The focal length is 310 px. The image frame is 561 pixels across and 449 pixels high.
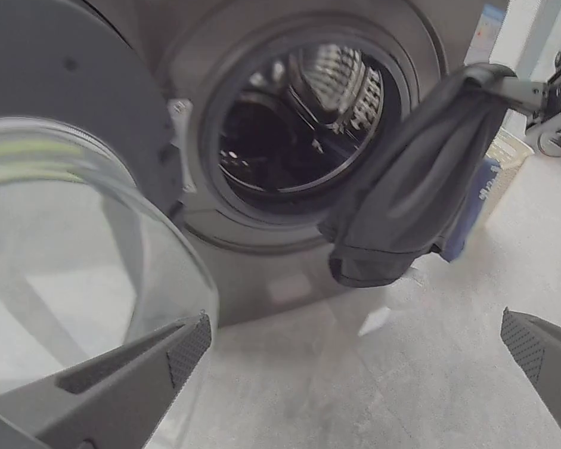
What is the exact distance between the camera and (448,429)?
1.810 feet

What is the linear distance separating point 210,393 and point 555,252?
4.173 feet

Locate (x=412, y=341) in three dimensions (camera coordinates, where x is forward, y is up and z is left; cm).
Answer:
(71.0, -29.9, -30.9)

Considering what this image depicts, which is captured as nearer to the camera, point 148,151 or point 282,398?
point 148,151

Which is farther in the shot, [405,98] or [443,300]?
[443,300]

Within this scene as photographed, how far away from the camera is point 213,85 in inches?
12.89

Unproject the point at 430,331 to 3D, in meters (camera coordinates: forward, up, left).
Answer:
(0.726, -0.287, -0.368)

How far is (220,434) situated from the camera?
1.810 feet

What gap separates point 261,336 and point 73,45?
66.1 cm

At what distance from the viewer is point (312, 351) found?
0.688 m

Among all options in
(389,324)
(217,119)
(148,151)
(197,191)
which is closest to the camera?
(148,151)

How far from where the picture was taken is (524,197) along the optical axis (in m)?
1.212

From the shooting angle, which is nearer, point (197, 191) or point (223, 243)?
point (197, 191)

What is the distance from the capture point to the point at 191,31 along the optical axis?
0.276m

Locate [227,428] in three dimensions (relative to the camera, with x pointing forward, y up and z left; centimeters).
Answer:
(56.1, -38.9, 11.4)

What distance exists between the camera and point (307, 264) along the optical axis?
2.051 ft

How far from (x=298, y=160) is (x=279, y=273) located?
0.242m

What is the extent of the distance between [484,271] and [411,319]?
35.6 centimetres

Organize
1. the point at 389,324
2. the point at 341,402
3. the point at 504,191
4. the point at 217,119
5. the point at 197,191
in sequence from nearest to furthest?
the point at 217,119, the point at 197,191, the point at 341,402, the point at 389,324, the point at 504,191

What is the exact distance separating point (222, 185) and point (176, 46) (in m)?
0.194

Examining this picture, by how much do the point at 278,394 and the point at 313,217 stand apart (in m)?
0.374

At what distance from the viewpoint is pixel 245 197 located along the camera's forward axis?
51.5 cm

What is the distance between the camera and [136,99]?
234 millimetres
